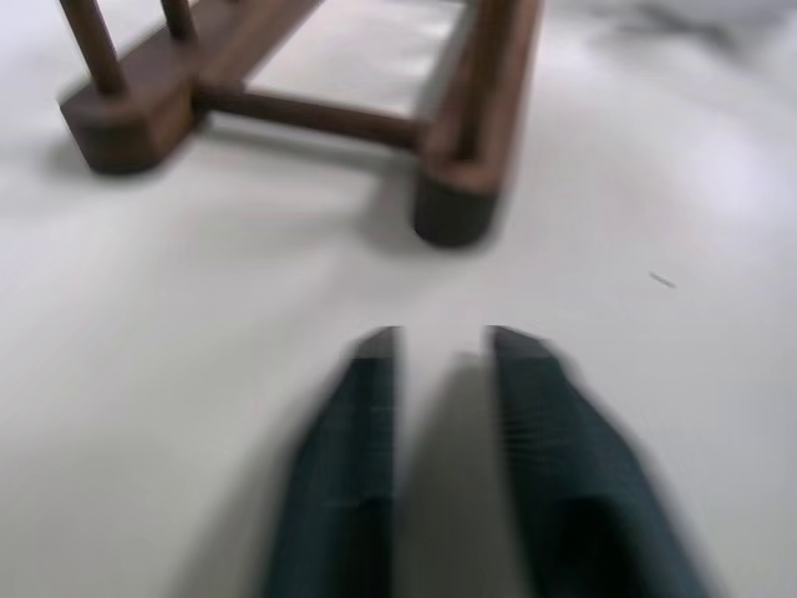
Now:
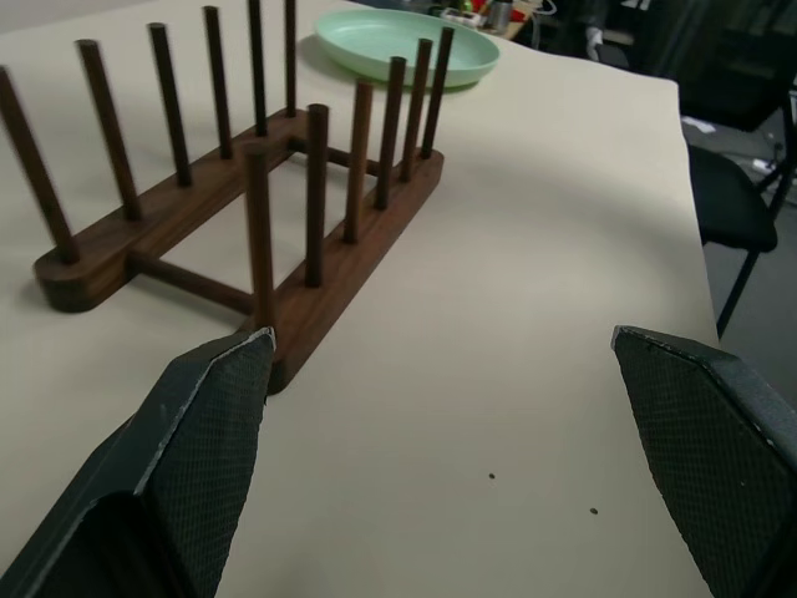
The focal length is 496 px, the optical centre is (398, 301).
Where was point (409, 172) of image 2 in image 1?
out of view
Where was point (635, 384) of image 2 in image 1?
on the gripper
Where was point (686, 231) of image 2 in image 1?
out of view
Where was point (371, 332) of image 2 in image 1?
hidden
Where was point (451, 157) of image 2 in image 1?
out of view
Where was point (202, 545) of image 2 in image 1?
on the gripper
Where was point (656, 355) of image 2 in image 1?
on the gripper
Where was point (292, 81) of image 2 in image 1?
out of view
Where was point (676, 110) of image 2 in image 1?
out of view
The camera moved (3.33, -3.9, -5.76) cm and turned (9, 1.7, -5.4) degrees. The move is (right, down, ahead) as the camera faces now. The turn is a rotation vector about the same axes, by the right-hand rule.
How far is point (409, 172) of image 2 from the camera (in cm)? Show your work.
Same point in image 1: out of view, so can't triangulate
Depth by eye ~ 29.7 cm
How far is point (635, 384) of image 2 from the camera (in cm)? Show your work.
Same point in image 1: it moves with the camera, so can't triangulate
Depth by eye ~ 9.6 cm
